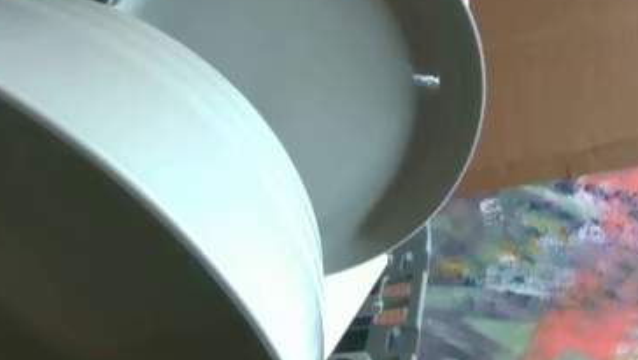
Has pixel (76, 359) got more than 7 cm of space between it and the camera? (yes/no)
Yes.
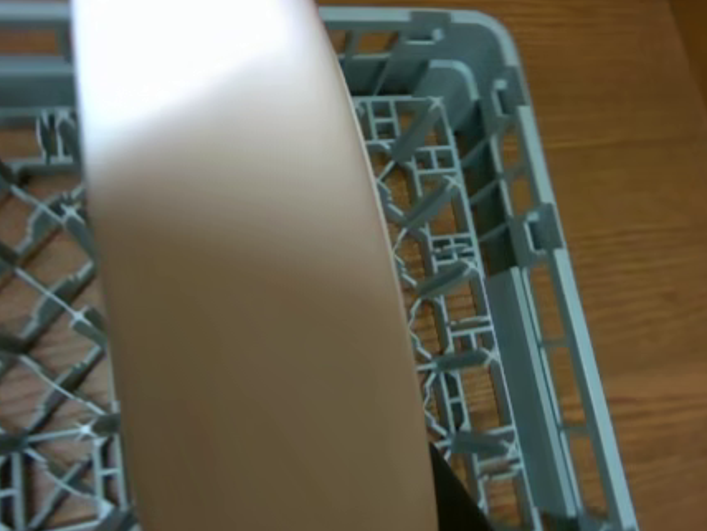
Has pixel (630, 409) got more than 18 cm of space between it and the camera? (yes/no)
Yes.
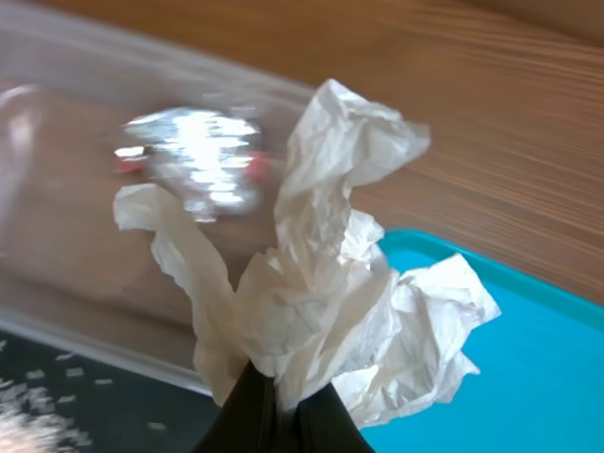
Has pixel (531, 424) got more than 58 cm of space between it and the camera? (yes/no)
No.
